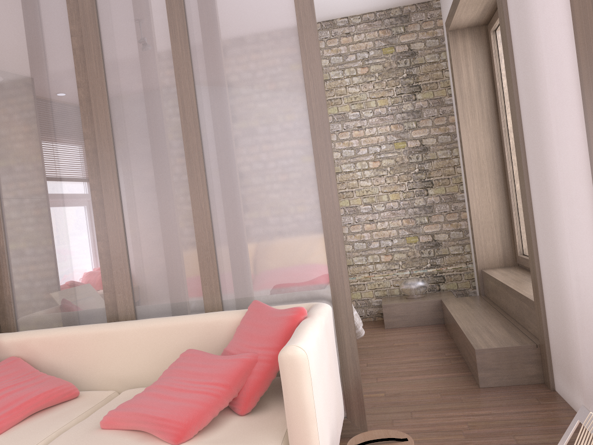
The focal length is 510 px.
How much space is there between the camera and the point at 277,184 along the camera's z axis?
8.97 feet

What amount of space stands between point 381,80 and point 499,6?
2392mm

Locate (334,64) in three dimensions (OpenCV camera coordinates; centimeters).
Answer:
(40, -169, 548)

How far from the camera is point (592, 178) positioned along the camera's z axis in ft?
7.61

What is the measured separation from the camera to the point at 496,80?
15.4 feet

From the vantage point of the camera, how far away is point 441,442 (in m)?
2.50

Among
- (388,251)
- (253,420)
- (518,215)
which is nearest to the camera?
(253,420)

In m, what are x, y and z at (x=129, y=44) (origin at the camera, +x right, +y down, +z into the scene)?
(-0.94, -1.01, 2.90)

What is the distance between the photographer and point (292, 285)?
2731 mm

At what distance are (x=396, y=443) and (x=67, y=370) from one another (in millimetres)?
1771

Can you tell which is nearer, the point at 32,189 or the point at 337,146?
the point at 32,189

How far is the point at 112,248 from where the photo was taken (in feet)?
9.62

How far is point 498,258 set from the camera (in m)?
4.84

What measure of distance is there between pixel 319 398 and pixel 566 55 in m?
1.91

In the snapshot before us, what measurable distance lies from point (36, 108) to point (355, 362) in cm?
236

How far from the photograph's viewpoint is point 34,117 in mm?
3057

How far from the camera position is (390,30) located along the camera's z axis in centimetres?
538

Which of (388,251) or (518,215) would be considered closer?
(518,215)

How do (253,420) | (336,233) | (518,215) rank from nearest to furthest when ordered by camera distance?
1. (253,420)
2. (336,233)
3. (518,215)

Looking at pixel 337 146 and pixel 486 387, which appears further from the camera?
pixel 337 146

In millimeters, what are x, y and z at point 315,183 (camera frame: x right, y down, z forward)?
(99, -205, 2699)

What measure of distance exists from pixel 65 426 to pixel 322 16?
456cm

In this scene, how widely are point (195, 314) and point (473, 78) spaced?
361 centimetres
